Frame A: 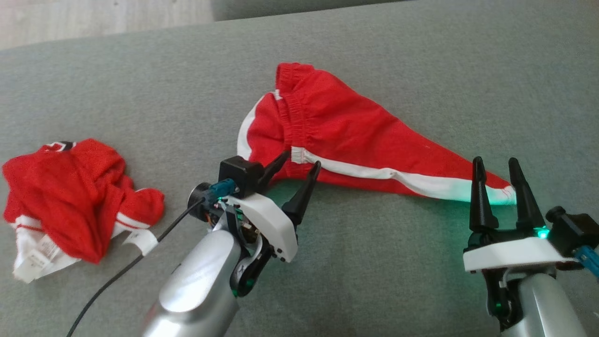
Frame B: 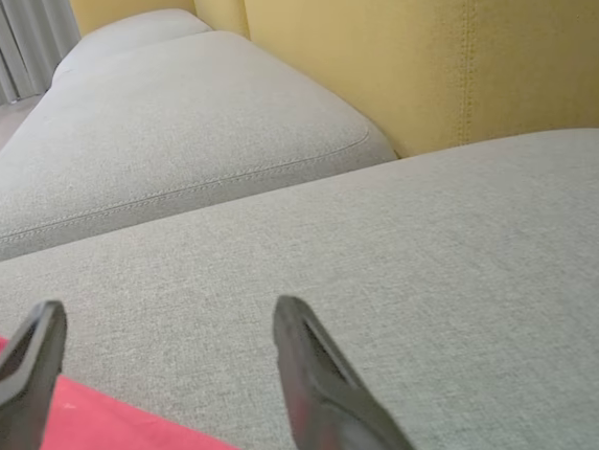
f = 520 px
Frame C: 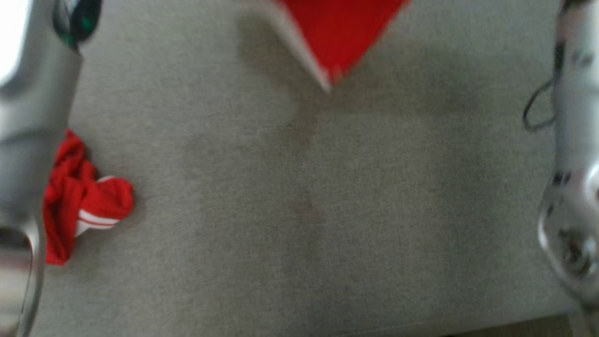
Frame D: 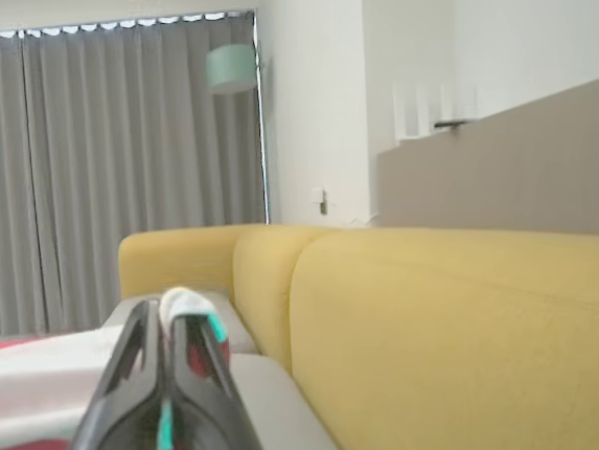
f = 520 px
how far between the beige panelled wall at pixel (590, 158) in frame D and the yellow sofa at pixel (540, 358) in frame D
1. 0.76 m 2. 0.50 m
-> 2
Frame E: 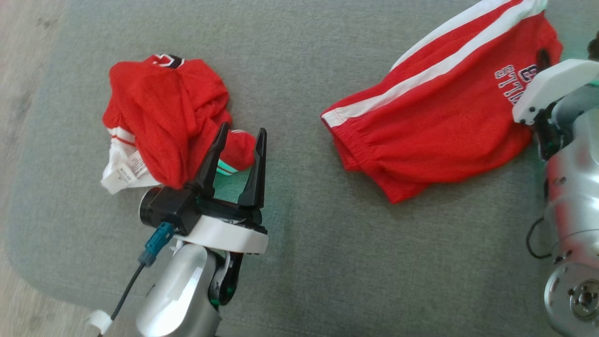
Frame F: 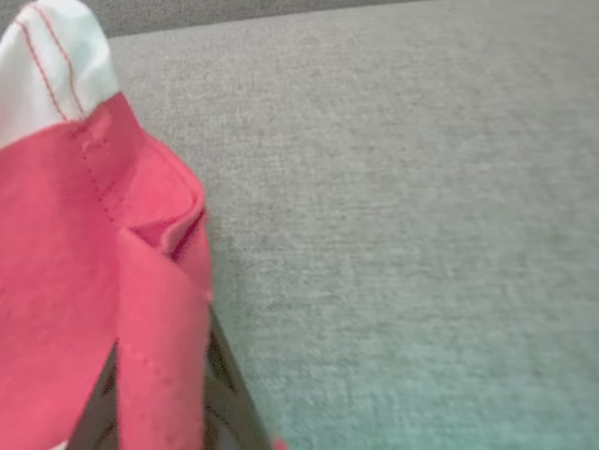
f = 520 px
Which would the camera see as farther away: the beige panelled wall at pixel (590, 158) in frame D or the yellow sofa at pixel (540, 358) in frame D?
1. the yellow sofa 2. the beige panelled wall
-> 2
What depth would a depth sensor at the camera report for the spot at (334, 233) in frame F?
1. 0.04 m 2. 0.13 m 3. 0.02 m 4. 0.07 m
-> 2
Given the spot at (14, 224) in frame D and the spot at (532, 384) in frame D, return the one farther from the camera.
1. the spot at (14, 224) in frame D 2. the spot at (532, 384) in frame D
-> 1
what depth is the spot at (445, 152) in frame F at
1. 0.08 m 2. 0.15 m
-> 2
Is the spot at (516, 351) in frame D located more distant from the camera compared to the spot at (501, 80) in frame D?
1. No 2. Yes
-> 1
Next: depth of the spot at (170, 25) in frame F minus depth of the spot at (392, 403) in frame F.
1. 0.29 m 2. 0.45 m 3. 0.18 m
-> 3
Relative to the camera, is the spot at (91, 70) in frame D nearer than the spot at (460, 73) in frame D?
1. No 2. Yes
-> 1
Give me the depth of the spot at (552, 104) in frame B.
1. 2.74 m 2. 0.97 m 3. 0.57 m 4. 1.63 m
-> 3
